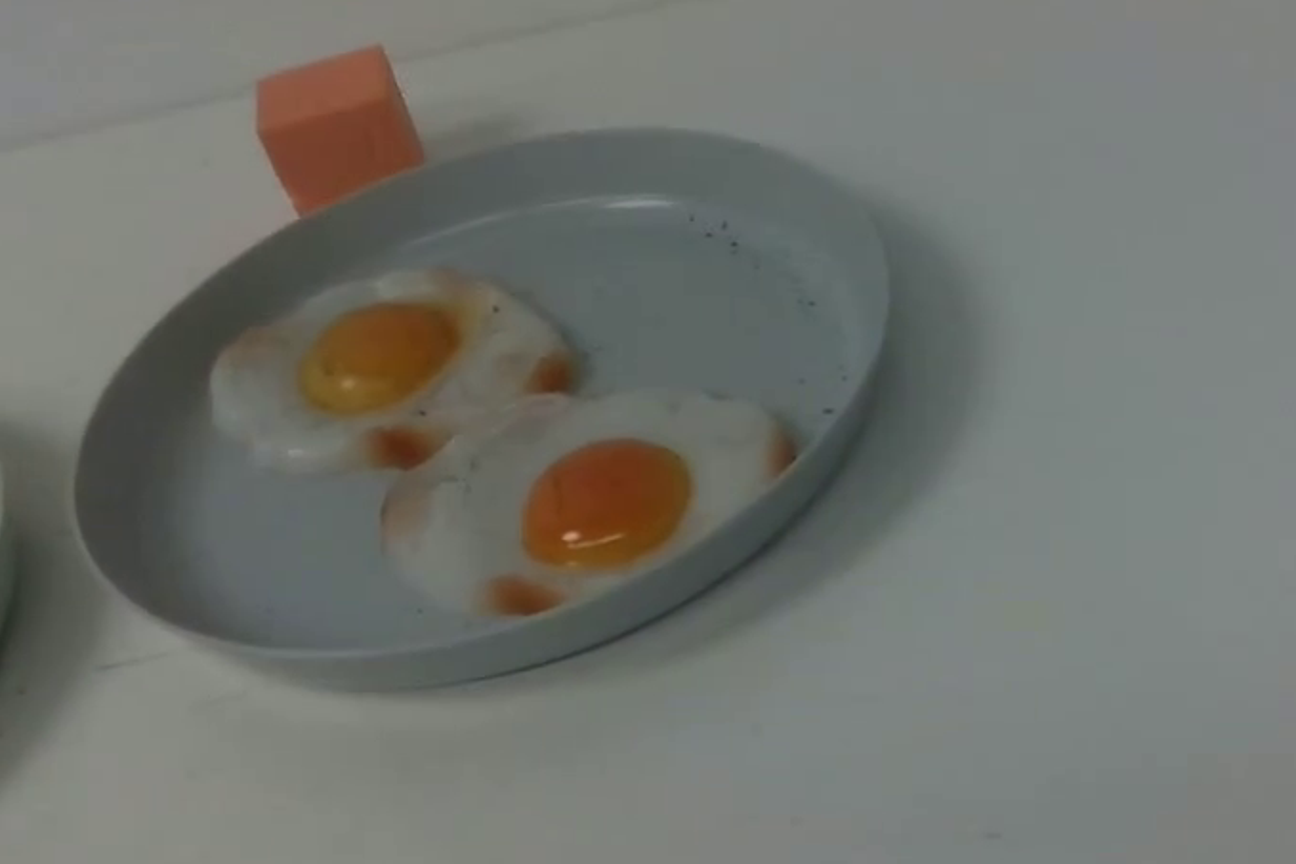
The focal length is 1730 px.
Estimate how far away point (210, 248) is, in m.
0.494
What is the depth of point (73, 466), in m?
0.384
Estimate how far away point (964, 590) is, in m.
0.337
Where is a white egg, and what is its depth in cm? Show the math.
Location: (346, 390)
Edges: (242, 444), (518, 300)
Apparent size = sqrt((518 - 242)^2 + (444 - 300)^2) = 311 px
Physical size: about 7.3 cm
Depth = focal length * physical size / apparent size = 1730 * 7.3 / 311 = 40.6 cm
